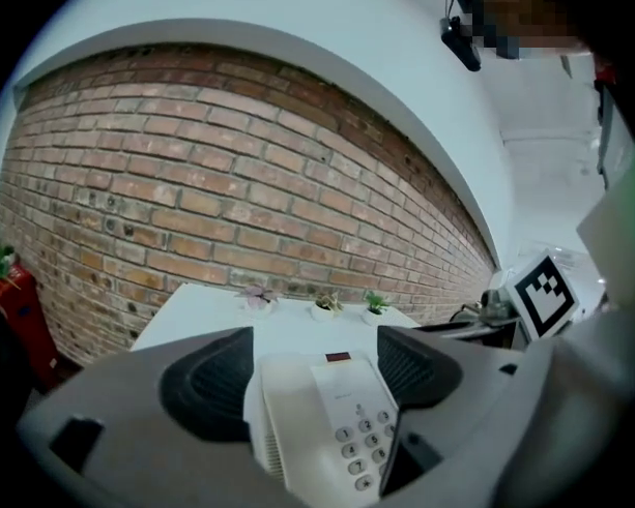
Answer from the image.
[request] I want the one farther from the camera, the spot at 247,229 or the spot at 358,162. Tell me briefly.
[reply] the spot at 358,162
[request] How distant is the spot at 247,229 from the spot at 294,260 in m? Tell me briefly.
[reply] They're about 0.155 m apart.
[request] camera to the spot at 283,329 distance pls
[m] Tell me briefly.
[reply] That's 0.314 m.
[request] Estimate the distance between the camera and the spot at 294,260. [m] Tell me briefly.
[reply] That's 0.441 m.
[request] What's the distance from my viewpoint to the spot at 307,188 in m? Tell me briefly.
[reply] Roughly 0.407 m.
